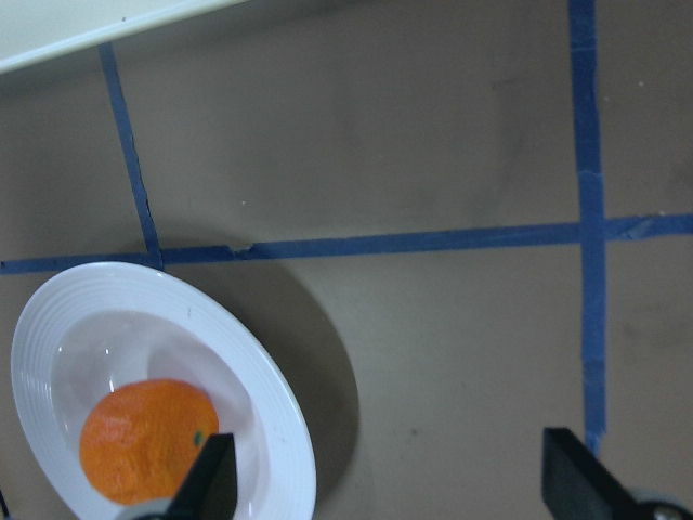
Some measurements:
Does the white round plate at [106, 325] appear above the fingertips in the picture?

Yes.

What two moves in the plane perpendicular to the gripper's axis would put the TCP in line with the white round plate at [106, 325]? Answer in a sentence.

Adjust 16.4 centimeters to the left and 0.3 centimeters up.

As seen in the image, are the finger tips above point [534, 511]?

Yes.

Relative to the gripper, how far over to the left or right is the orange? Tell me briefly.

Should be 12.4 centimeters to the left.

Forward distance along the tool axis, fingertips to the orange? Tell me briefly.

11.2 centimeters along the approach axis.

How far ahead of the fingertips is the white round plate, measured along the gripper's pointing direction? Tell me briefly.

Approx. 15.5 centimeters.

